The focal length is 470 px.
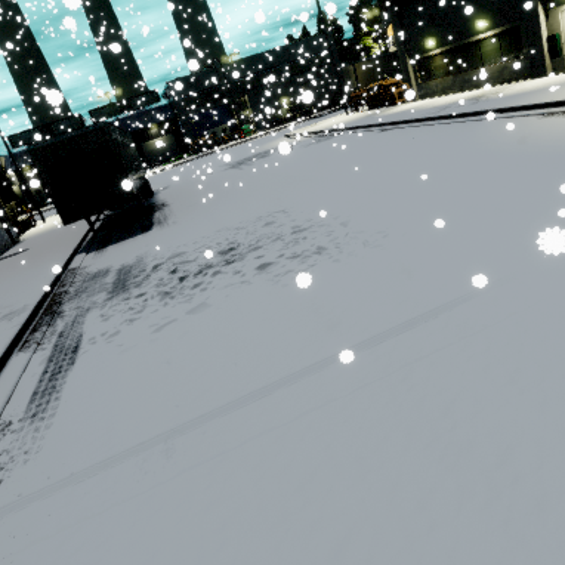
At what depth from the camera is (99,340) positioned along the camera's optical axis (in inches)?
317

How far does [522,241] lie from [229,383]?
4281 mm

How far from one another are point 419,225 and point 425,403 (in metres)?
4.87

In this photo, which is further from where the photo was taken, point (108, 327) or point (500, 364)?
point (108, 327)

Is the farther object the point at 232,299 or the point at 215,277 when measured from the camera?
the point at 215,277

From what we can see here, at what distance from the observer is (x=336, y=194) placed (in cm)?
1287

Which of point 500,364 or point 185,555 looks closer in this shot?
point 185,555

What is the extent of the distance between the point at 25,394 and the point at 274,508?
503 centimetres

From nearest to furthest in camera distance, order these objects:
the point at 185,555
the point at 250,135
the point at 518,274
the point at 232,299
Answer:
the point at 185,555 < the point at 518,274 < the point at 232,299 < the point at 250,135

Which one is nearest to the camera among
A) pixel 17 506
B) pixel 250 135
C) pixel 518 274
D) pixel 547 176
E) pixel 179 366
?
pixel 17 506

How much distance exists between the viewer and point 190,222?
16.2 metres

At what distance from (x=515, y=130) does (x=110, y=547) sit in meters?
13.8

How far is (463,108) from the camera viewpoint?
62.5 feet

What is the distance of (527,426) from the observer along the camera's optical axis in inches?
137

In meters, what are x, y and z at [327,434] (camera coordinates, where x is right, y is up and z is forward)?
(0.38, -1.28, 4.08)

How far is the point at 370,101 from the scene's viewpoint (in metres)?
35.0

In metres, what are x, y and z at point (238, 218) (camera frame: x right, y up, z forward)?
(-1.32, 1.96, 14.14)

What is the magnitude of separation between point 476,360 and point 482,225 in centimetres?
365

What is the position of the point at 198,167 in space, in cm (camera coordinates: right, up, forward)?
(-719, 989, 4020)

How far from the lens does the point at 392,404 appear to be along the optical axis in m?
4.16

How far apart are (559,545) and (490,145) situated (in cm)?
1170

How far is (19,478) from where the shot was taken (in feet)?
16.3

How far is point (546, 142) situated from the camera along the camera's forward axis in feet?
35.5
